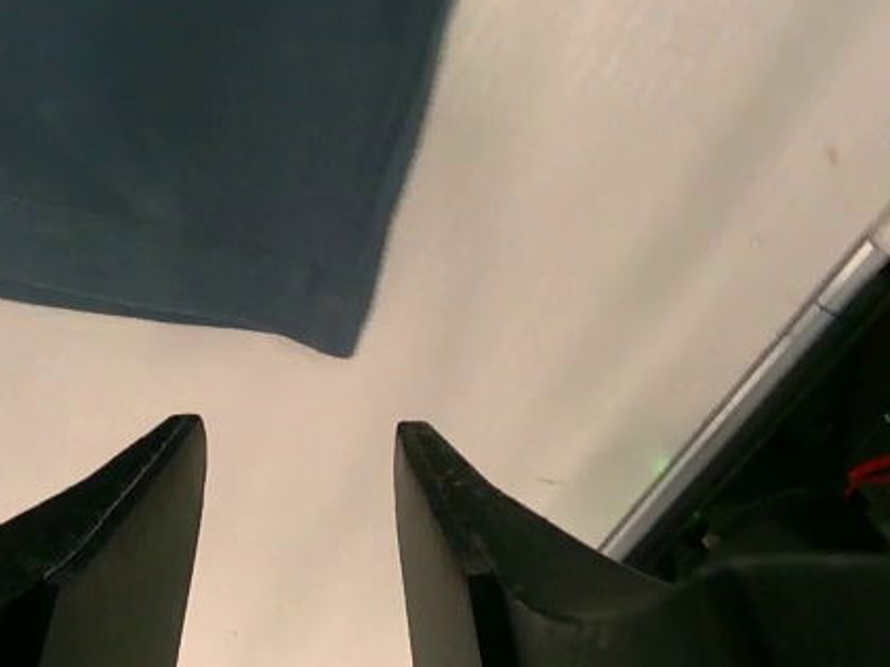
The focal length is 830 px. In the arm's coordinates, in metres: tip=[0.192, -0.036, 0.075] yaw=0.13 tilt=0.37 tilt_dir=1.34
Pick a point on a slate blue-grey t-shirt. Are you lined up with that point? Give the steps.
Slate blue-grey t-shirt: at (108, 68)
Where the gripper would land: (274, 284)
Offset right in the image: about -0.032 m
Offset up in the image: about 0.054 m
Image right, in the arm's axes = (cos(yaw), sin(yaw)) = (cos(0.13), sin(0.13)) = (0.992, 0.130)
Image up, in the arm's axes = (-sin(yaw), cos(yaw)) = (-0.130, 0.992)
Move = offset right * image right + offset up * image up = -0.032 * (0.992, 0.130) + 0.054 * (-0.130, 0.992) = (-0.039, 0.049) m
Target = tip + move = (0.192, -0.036) + (-0.039, 0.049) = (0.153, 0.013) m
Length of the move = sqrt((-0.039)^2 + 0.049^2) = 0.063 m
Lined up (within 0.02 m)? 0.063 >= 0.02, so no
